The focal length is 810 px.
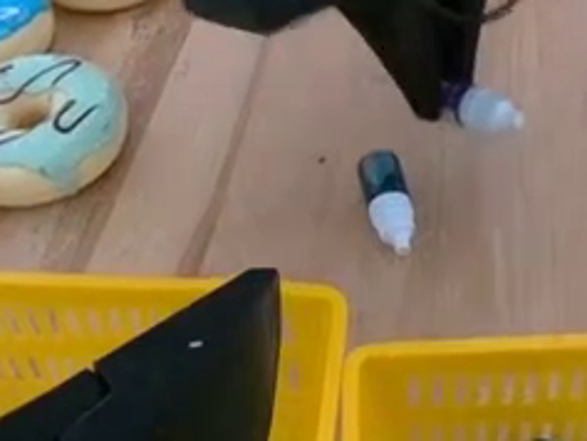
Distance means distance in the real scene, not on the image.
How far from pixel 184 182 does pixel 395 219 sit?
101 mm

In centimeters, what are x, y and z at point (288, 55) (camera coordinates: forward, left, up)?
(41.6, 0.2, 8.6)

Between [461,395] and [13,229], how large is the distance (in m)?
0.211

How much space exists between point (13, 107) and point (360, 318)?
0.598 ft

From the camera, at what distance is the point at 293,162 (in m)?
0.366

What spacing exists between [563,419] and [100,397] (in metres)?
0.205

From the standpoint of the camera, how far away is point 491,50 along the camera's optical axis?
402mm

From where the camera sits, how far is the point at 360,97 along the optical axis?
389 millimetres

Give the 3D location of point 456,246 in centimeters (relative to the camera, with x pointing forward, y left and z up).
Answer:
(32.3, -6.7, -1.0)

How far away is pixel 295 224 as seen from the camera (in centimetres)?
34.1

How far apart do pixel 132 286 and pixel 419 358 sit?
0.091 m

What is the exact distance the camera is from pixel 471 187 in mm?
343

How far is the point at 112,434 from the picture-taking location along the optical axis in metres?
0.066

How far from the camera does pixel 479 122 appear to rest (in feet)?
1.061

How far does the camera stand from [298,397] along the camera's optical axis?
0.909 ft

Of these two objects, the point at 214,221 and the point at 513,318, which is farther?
the point at 214,221

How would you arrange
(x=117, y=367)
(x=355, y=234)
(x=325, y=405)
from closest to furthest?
(x=117, y=367), (x=325, y=405), (x=355, y=234)

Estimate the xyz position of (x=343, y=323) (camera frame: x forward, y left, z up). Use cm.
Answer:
(23.7, -1.5, -3.0)

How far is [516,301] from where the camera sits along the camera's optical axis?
30.3cm

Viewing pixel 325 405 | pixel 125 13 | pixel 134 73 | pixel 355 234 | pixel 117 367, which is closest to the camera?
pixel 117 367

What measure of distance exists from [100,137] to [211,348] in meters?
0.290

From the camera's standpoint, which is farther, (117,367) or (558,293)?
(558,293)

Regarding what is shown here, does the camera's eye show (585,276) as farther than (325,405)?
Yes
